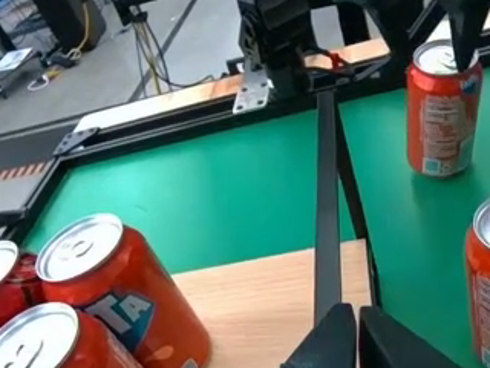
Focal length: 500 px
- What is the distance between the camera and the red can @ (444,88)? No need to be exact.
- 43 centimetres
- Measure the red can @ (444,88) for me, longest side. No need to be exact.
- 13 centimetres
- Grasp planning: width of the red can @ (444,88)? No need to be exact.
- 7 centimetres
